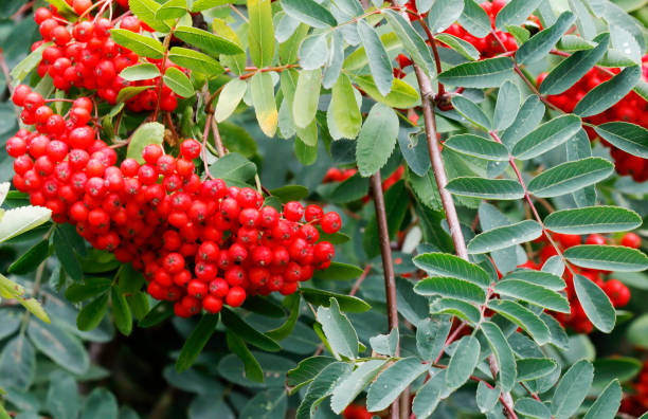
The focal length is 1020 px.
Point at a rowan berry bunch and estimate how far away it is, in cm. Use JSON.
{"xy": [165, 213], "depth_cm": 41.5}
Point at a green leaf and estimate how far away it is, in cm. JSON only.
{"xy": [593, 220], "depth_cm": 41.0}
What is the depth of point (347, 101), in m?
0.43
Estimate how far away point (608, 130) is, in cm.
45.3
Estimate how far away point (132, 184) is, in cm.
40.7
